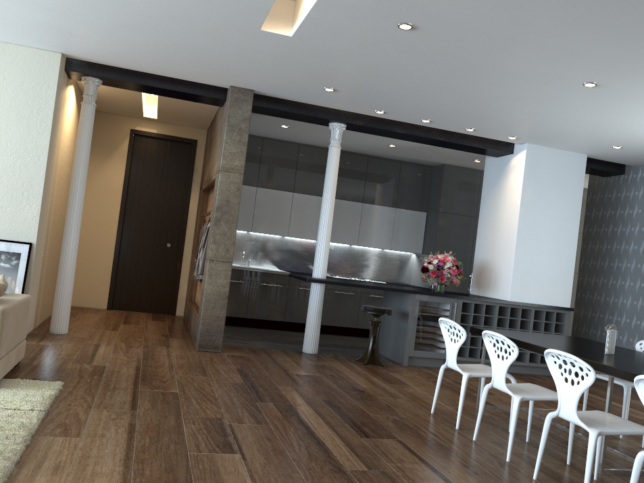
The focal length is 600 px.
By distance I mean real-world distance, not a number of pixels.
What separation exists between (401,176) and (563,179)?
9.61 ft

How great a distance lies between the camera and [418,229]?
10.3 m

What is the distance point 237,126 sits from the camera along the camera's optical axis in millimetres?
6763

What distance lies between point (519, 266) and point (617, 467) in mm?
3820

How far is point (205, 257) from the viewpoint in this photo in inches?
287

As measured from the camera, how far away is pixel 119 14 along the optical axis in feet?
16.2

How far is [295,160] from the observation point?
31.8 ft

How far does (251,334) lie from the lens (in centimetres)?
847

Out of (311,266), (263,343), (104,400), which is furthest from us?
(311,266)

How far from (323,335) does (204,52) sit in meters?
5.03

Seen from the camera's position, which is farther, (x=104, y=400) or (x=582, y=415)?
(x=104, y=400)

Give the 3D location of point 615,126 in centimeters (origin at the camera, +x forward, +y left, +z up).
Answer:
(651, -317, 125)

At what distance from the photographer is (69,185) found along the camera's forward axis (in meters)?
7.98

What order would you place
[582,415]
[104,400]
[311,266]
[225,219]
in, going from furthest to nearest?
[311,266], [225,219], [104,400], [582,415]

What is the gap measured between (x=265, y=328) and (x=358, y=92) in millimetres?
4232

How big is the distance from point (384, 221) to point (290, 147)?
201 centimetres

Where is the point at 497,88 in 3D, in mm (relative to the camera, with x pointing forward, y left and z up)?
(5720, -1672, 1451)

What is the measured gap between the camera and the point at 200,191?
30.8 ft

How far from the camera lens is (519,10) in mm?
4005

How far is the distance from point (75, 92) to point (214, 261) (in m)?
2.92

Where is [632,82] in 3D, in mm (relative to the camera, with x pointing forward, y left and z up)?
(5104, -2630, 1349)

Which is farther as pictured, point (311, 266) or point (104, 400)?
point (311, 266)
